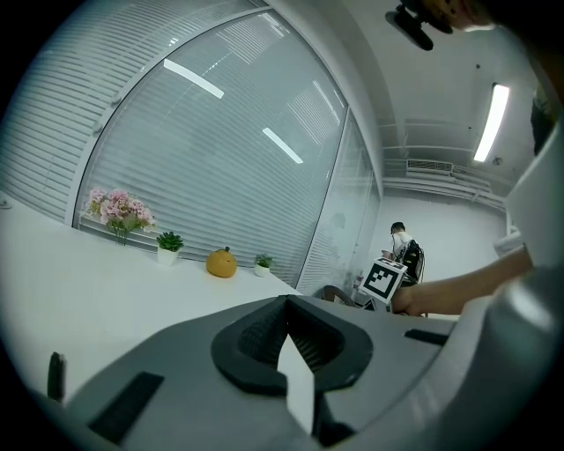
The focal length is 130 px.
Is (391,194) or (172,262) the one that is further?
(391,194)

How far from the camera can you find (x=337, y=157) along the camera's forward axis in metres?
0.913

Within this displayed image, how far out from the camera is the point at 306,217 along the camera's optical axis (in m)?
0.793

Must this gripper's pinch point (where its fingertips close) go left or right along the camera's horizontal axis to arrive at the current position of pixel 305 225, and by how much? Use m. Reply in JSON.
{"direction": "right", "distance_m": 0.130}

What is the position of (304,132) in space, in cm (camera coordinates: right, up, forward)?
(12.3, 53.2, 65.7)

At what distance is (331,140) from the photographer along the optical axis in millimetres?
842

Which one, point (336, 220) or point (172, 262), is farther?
point (336, 220)

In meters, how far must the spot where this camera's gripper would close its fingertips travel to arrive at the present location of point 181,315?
0.213

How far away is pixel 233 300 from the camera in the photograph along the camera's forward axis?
0.927ft

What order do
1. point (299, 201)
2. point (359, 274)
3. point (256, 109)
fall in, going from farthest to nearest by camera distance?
point (359, 274)
point (299, 201)
point (256, 109)

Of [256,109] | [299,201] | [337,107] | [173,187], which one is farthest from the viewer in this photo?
[337,107]

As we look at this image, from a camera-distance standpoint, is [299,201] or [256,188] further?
[299,201]

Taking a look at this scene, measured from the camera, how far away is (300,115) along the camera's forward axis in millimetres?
612

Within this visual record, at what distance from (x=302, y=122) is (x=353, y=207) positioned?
1016 mm

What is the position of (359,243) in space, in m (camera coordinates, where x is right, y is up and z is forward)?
(1.077, -0.246, 1.720)

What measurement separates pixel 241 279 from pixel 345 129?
4.370 feet

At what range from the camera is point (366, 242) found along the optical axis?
2047 mm

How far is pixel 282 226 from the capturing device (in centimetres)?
68.2

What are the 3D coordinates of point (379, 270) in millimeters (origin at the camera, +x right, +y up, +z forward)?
(182, -84, 212)

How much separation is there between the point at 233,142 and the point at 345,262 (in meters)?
1.573

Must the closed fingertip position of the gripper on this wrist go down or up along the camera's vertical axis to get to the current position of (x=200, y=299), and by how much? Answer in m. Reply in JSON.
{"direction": "down", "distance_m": 0.102}

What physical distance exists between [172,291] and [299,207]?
0.662 metres

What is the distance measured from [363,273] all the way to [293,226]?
93.65 inches

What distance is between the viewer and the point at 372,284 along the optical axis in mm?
210

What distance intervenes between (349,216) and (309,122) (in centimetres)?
94.2

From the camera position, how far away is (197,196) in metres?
0.401

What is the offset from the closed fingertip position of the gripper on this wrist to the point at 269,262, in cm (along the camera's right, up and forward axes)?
(-6.2, -9.0, 40.7)
